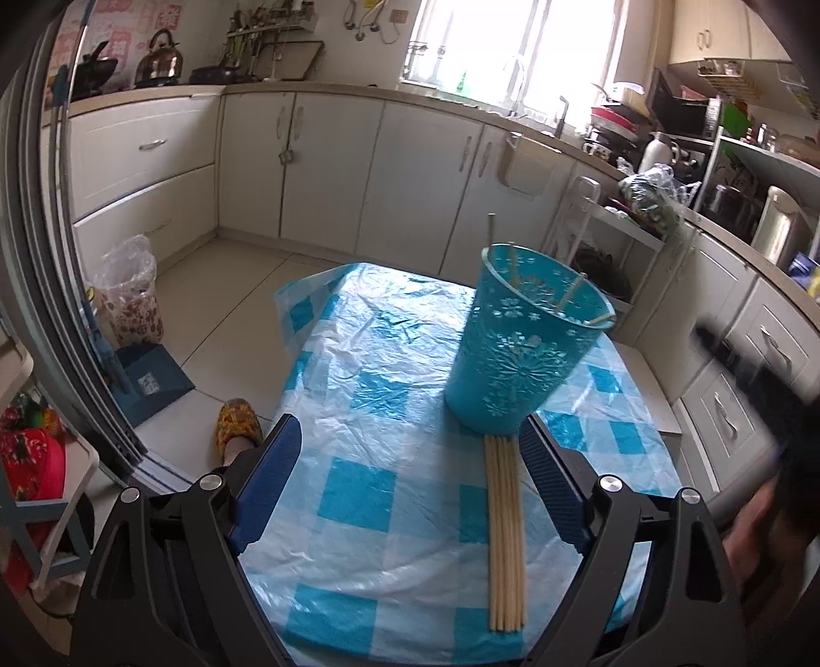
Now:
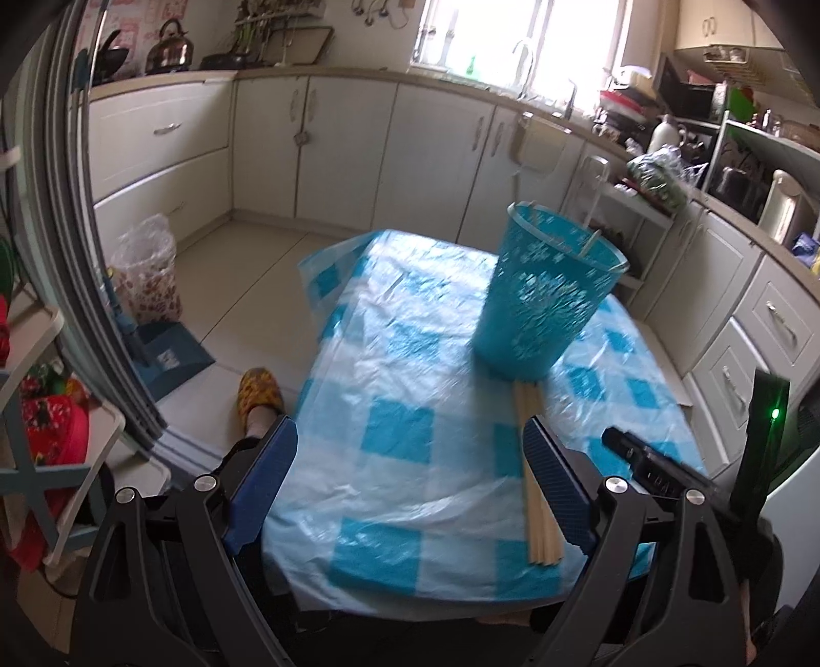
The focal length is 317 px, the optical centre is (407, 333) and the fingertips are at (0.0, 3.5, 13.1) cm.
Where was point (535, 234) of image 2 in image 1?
[509, 288]
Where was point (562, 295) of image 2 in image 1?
[539, 355]
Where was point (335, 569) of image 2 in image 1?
[291, 633]
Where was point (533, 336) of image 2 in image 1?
[505, 395]
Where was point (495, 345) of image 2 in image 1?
[466, 401]
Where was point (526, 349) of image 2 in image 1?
[498, 407]
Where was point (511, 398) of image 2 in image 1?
[482, 456]
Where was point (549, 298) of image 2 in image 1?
[524, 358]
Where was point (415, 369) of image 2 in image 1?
[379, 426]
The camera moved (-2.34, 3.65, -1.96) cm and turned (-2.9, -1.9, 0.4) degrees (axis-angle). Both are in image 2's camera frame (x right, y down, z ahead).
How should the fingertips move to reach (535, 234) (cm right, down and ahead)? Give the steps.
Match in image 1: (509, 288)
Lens distortion: too large to triangulate
Estimated depth: about 22.9 cm
Right of the camera: about 10.1 cm
Down from the camera: about -7.9 cm
From the fingertips = (right, down, depth) - fingertips = (10.1, -7.9, 22.9) - (0.0, 3.5, 13.1) = (10.1, -11.4, 9.8) cm
Between the fingers? no
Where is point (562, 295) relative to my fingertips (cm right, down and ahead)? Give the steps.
Match in image 1: (539, 355)
Lens distortion: too large to triangulate
Estimated depth: about 24.0 cm
Right of the camera: about 12.9 cm
Down from the camera: about -3.2 cm
From the fingertips = (right, down, depth) - fingertips = (12.9, -3.2, 24.0) - (0.0, 3.5, 13.1) = (12.9, -6.7, 10.9) cm
Between the fingers? no
